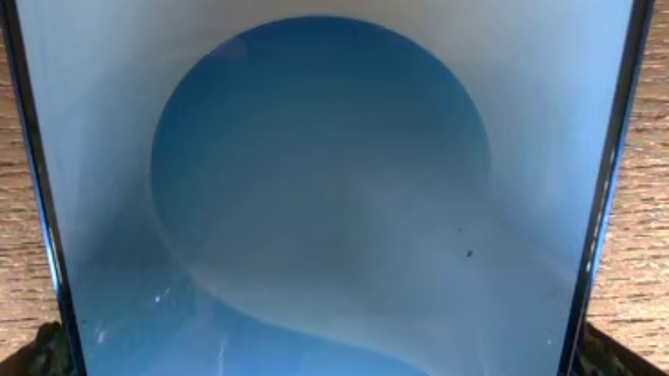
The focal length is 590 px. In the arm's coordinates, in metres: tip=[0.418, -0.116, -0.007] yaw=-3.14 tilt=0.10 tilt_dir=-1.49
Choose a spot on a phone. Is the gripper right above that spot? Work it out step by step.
Phone: at (328, 4)
Where the gripper would land: (320, 356)
Offset right in the picture ≈ 0.000 m
Offset up in the picture ≈ 0.057 m
Picture right, in the arm's axes = (cos(yaw), sin(yaw)) = (cos(-3.14), sin(-3.14)) = (-1.000, -0.002)
Picture up, in the arm's axes = (-sin(yaw), cos(yaw)) = (0.002, -1.000)
Move = offset right × picture right + offset up × picture up = 0.000 × (-1.000, -0.002) + 0.057 × (0.002, -1.000) = (0.000, -0.057) m
New position = tip + move = (0.418, -0.116) + (0.000, -0.057) = (0.418, -0.173) m
Distance to move = √(0.000² + (-0.057)²) = 0.057 m
Lined up (within 0.02 m)? 0.057 ≥ 0.02, so no
